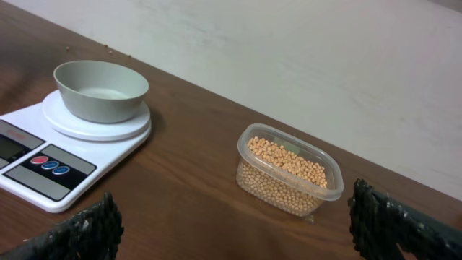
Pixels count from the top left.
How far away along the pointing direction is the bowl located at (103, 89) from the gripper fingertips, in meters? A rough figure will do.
Around 0.30 meters forward.
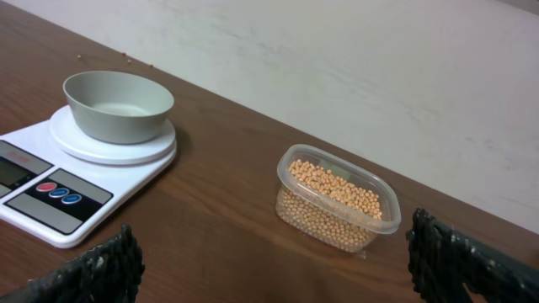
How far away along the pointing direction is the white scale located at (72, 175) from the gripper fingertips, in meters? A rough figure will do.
Around 0.17 meters forward.
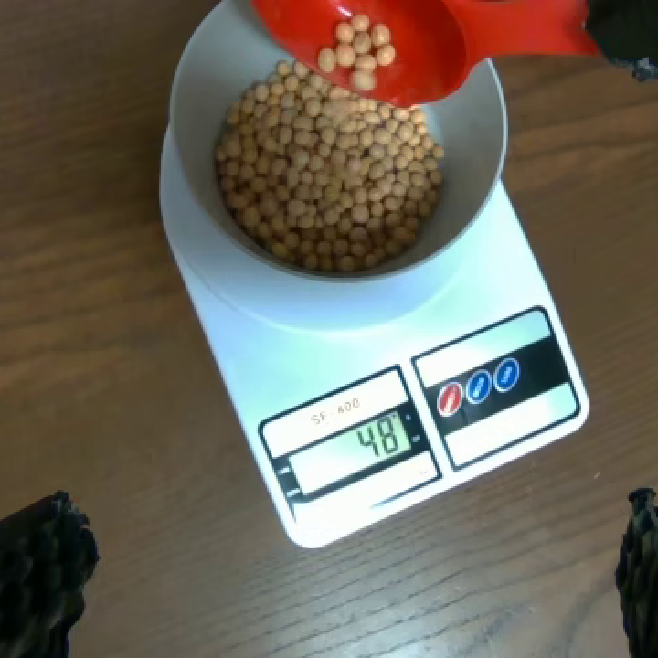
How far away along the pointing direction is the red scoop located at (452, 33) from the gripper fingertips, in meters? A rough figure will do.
Around 0.11 meters forward.
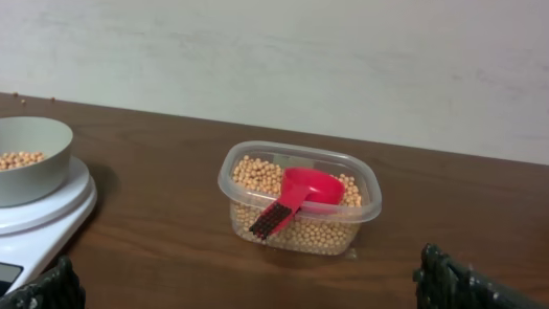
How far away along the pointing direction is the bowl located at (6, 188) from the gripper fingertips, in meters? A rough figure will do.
Around 0.19 meters forward.
